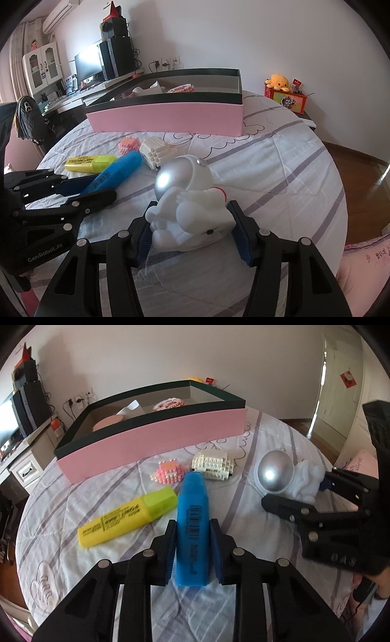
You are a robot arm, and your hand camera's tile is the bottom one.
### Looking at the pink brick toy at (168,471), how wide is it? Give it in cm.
2.3 cm

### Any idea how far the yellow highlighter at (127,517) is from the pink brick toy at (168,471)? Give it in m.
0.061 m

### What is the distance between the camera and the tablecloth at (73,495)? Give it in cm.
14.8 cm

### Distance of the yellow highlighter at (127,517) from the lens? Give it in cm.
11.5 cm

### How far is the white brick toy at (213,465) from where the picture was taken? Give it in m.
0.145 m

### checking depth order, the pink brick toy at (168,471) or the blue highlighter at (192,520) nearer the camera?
The blue highlighter

